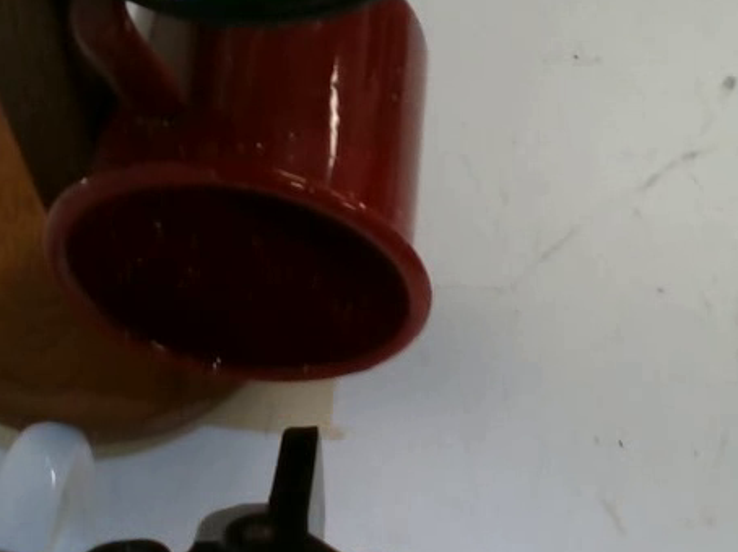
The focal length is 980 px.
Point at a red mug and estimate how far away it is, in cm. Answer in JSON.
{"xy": [234, 231], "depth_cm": 30.2}
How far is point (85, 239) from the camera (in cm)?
25.7
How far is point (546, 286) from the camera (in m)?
0.353
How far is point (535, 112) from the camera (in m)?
0.385
